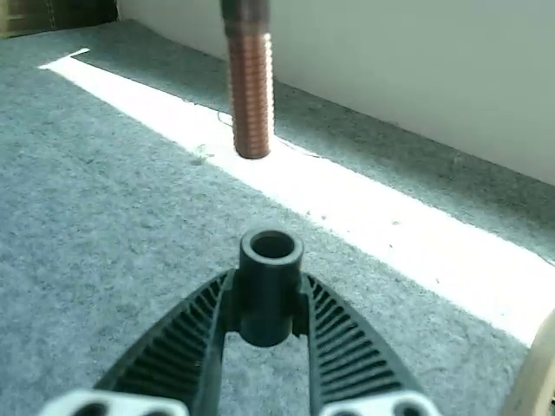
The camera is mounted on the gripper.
Quick one: depth of the spot at x=31, y=304?
=> 0.232 meters.
the depth at the spot at x=122, y=204?
=> Maybe 0.310 meters.
Is the black sleeve at pixel x=271, y=276 nearer the camera than the spot at x=288, y=102, or is it the reverse?
=> The black sleeve at pixel x=271, y=276 is nearer the lens.
How far is the spot at x=58, y=200 beyond the spot at x=138, y=382 as seen from the camera?
=> The spot at x=58, y=200 is farther by 0.227 meters.
Is the spot at x=462, y=356 nearer than 0.2 meters to the camera or not? (yes/no)
=> no
Let me know the depth of the spot at x=282, y=144.
=> The camera is 0.411 meters from the spot at x=282, y=144.
how far between the spot at x=138, y=382 and the black sleeve at pixel x=271, y=276
=> That's roughly 0.041 meters.
